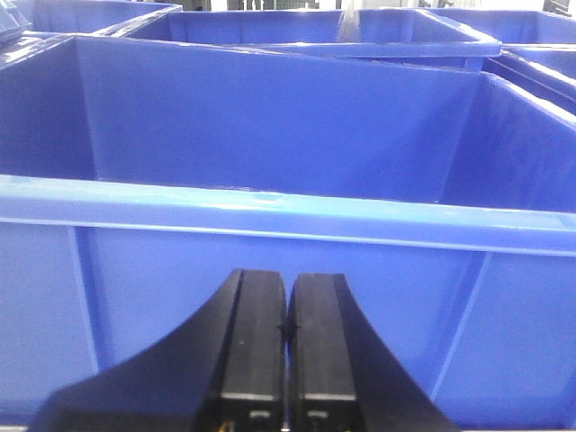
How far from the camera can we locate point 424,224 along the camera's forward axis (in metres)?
0.210

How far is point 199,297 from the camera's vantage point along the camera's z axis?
0.789 ft

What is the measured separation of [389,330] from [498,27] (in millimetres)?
1001

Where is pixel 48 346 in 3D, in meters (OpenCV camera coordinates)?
(-0.131, 0.086, 0.255)

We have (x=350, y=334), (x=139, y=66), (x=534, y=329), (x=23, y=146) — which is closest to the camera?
(x=350, y=334)

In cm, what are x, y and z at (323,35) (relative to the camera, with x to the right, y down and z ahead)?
(8.8, -30.9, 85.6)

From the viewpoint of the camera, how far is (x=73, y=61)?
19.16 inches

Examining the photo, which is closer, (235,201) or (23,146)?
(235,201)

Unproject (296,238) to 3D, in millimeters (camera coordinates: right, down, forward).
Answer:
(9, 20, 213)

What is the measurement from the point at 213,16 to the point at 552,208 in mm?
673

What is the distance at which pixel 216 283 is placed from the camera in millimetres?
236

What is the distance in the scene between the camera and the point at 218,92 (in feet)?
1.660

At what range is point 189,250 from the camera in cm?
22.4

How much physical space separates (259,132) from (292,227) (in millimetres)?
334

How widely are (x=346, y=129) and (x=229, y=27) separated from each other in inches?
16.90

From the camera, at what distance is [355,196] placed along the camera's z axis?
55.5cm

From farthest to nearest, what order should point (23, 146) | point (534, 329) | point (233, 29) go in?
point (233, 29)
point (23, 146)
point (534, 329)

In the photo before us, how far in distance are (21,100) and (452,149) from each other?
1.494 feet

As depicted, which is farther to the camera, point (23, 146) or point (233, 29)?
point (233, 29)

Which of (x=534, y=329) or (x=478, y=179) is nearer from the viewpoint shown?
(x=534, y=329)

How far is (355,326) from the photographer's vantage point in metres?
0.093

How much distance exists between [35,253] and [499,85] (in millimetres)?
447

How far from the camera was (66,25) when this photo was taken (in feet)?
3.348
